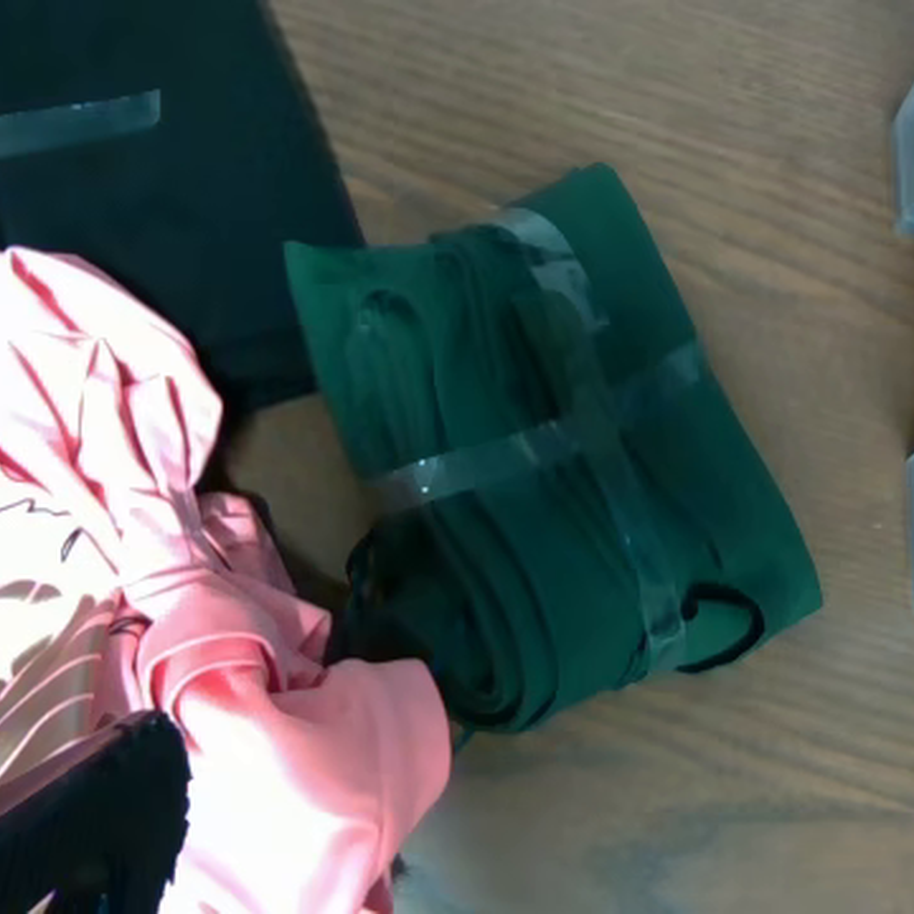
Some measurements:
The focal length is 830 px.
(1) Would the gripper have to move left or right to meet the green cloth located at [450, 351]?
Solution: left
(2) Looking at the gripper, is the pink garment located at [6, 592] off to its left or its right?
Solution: left
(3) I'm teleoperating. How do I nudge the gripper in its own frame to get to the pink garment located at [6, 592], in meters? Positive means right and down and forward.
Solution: [-0.150, 0.059, 0.112]
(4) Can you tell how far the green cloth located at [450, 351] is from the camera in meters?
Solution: 0.245
